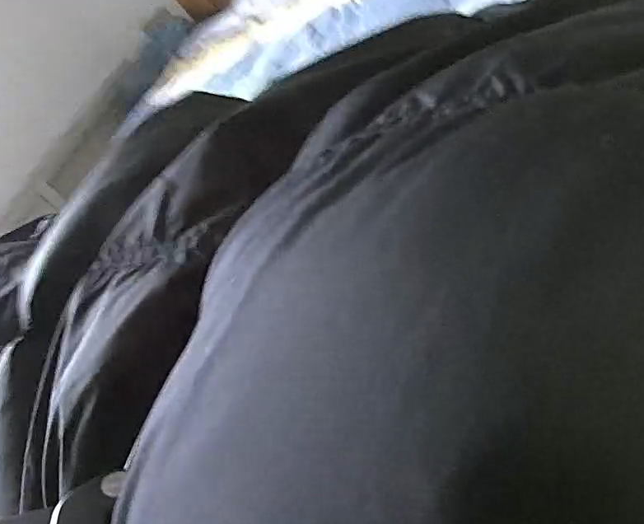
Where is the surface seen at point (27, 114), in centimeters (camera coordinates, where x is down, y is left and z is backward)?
(-55.2, 108.8, -159.8)

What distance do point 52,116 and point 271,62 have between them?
47.09 inches

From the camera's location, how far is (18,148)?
5.078 feet

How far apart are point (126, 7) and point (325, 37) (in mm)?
1418

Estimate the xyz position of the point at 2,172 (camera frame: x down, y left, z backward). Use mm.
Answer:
(-311, 1100, -1478)

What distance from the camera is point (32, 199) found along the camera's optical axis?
157.4 centimetres

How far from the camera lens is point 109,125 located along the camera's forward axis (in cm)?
192.6

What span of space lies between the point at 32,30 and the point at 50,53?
12.8cm

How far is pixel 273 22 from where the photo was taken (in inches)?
47.86

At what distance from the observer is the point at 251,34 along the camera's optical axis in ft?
4.092

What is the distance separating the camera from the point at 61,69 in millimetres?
1743

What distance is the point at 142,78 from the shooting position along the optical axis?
1774 millimetres

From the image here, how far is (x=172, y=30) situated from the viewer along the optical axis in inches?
64.79
